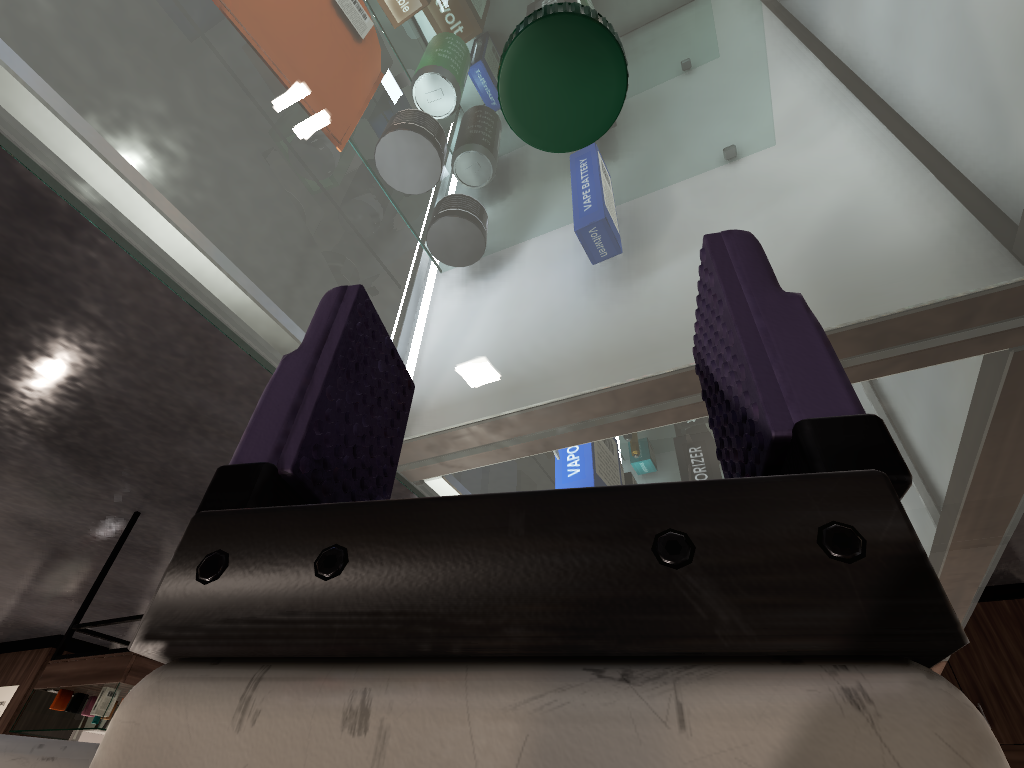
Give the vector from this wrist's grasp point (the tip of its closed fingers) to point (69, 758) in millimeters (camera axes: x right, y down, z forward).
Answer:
(-303, 267, 219)

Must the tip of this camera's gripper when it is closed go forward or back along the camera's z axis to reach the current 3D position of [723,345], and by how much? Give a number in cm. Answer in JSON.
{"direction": "back", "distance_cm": 3.1}

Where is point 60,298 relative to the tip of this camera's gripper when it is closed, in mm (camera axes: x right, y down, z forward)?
(-1481, -264, 1572)

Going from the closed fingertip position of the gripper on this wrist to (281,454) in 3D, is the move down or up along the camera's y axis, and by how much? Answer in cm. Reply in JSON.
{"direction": "down", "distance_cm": 2.8}

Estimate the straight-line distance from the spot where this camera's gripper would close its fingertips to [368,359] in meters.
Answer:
0.04

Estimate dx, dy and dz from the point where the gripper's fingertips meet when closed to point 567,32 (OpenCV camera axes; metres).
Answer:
(0.016, -0.127, 0.081)

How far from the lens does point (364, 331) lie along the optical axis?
4.74 inches

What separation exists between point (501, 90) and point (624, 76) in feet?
0.17

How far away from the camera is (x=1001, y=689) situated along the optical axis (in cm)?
279.7

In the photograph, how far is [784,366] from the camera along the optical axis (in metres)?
0.08

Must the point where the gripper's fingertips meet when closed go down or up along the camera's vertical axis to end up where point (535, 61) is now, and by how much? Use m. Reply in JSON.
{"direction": "up", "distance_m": 0.121}

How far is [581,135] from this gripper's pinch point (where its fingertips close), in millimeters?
152

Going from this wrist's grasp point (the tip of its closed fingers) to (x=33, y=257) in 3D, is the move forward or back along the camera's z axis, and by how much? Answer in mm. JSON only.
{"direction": "forward", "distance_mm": 1451}

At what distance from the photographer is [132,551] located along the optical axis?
330.6cm

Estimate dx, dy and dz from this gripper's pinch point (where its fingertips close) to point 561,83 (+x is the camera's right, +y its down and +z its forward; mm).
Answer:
(15, -115, 96)

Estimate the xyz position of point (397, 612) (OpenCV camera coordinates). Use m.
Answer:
(-0.014, 0.027, 0.062)

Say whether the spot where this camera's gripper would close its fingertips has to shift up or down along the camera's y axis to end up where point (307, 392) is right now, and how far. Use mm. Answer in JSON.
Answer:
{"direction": "down", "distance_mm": 17}

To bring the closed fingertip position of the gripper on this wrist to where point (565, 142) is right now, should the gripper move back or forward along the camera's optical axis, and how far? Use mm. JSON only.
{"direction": "forward", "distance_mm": 115}

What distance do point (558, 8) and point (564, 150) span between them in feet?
0.18

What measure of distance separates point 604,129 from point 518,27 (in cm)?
5.6
